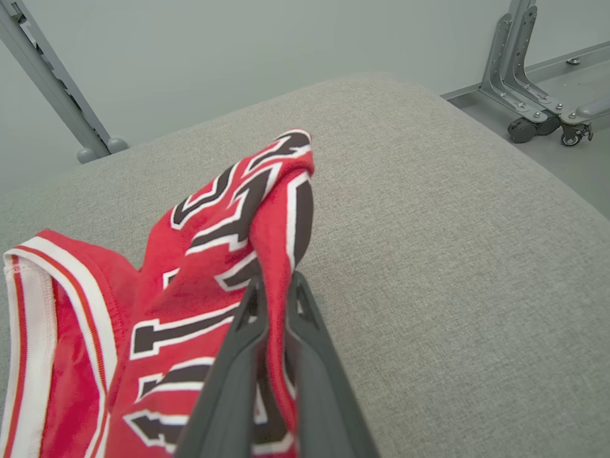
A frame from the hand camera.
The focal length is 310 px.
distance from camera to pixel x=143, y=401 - 3.3 in
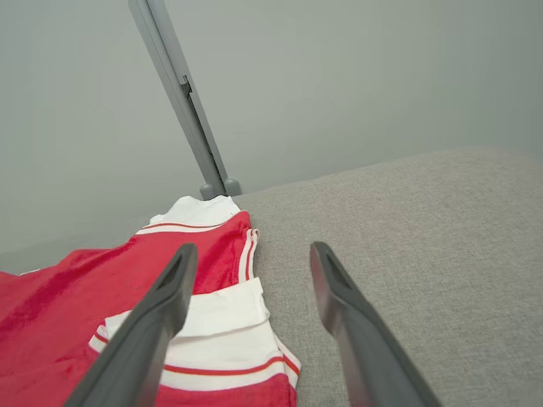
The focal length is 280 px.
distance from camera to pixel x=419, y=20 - 22.2 in
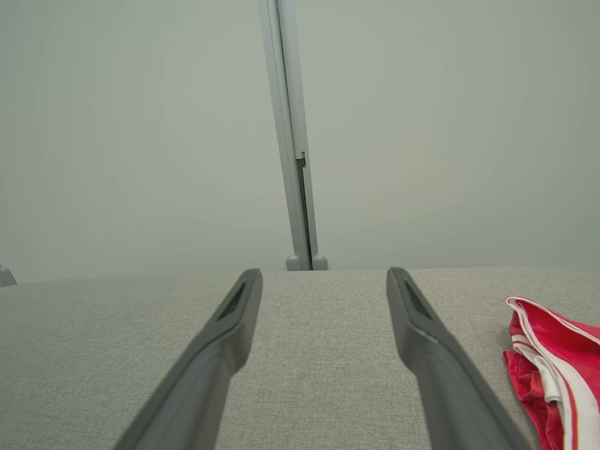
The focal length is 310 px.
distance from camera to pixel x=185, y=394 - 2.4 in
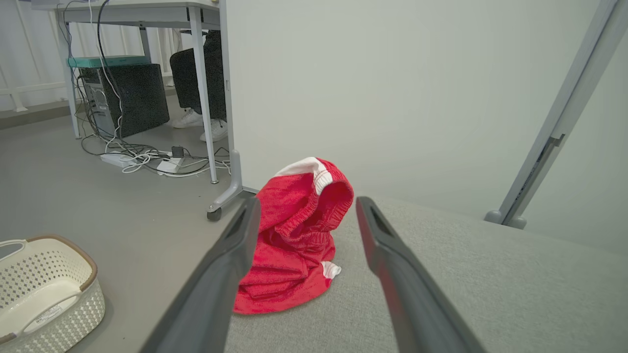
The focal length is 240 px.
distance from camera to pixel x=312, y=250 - 11.2 in
